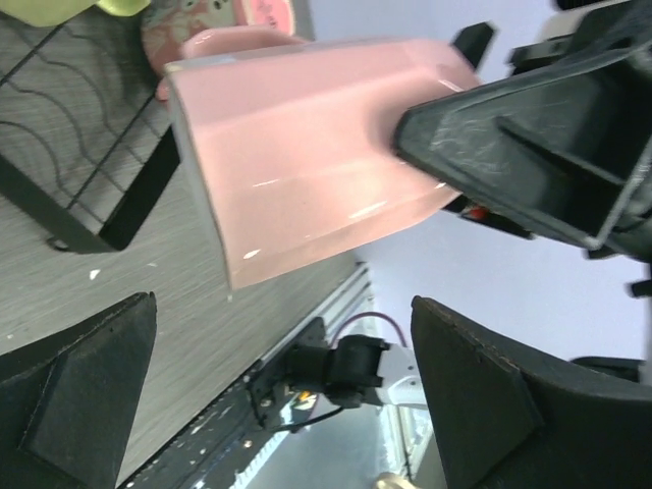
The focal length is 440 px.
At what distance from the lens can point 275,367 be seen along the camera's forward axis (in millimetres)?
597

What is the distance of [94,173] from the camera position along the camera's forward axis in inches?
13.97

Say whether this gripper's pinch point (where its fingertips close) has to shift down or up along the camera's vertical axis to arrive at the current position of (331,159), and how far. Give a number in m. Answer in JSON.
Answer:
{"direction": "up", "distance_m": 0.045}

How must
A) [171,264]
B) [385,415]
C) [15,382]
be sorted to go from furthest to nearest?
[385,415], [171,264], [15,382]

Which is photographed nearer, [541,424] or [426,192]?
[541,424]

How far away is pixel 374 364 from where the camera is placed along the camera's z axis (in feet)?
1.832

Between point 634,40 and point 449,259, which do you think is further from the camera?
point 449,259

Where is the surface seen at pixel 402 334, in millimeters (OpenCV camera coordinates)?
(155, 184, 915)

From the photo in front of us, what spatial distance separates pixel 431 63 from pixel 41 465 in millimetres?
152

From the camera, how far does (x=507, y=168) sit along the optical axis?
0.153 m

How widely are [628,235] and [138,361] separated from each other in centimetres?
23.7

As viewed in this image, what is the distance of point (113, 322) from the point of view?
107 mm

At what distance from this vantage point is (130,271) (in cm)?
40.7

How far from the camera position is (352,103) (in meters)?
0.139

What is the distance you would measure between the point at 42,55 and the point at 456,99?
33.5 cm

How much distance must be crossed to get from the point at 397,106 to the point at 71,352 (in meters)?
0.116

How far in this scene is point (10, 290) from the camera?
0.311 meters

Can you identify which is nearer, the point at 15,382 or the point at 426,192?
the point at 15,382

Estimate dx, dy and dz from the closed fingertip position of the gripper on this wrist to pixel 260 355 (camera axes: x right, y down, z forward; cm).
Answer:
(-7.3, 12.8, 43.2)

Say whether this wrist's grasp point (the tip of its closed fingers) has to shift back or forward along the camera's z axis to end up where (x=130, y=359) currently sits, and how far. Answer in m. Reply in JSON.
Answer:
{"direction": "back", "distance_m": 0.030}

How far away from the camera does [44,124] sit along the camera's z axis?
1.062 feet

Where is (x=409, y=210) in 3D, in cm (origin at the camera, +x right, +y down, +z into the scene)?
(2.8, -1.2, 15.5)

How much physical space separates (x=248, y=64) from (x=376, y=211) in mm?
62

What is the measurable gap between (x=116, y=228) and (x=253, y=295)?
25.7 cm

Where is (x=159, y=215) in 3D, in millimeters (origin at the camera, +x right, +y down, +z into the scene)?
(-171, -30, 439)

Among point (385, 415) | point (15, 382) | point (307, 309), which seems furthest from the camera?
point (385, 415)

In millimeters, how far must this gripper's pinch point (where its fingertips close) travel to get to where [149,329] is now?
44
